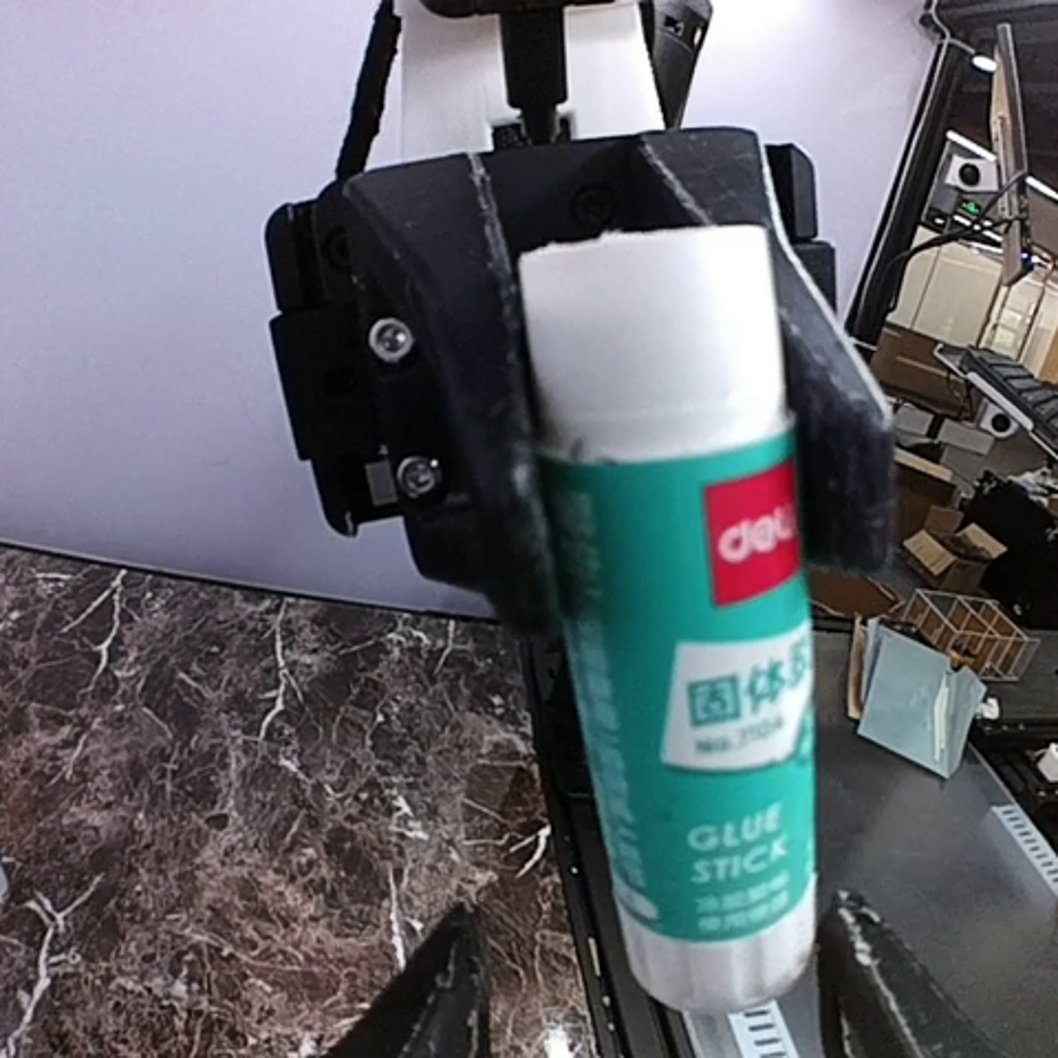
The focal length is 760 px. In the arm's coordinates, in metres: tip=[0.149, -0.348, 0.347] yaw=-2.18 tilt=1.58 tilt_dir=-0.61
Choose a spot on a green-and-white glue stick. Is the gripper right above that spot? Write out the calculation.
Green-and-white glue stick: at (651, 329)
Where the gripper would land: below the picture
Error right in the picture ≈ -0.022 m
Error up in the picture ≈ -0.008 m (measured in the arm's xy plane; from this camera angle, the point appears above the landing spot)
Picture right, in the arm's axes = (cos(yaw), sin(yaw)) = (cos(-2.18), sin(-2.18)) = (-0.572, -0.820)
Picture up, in the arm's axes = (-sin(yaw), cos(yaw)) = (0.820, -0.572)
Move = error right × picture right + error up × picture up = -0.022 × (-0.572, -0.820) + (-0.008) × (0.820, -0.572) = (0.006, 0.023) m
Target = tip + move = (0.149, -0.348) + (0.006, 0.023) = (0.155, -0.325) m
Distance to move = √(0.006² + 0.023²) = 0.024 m
Lined up (within 0.02 m)? 0.024 ≥ 0.02, so no
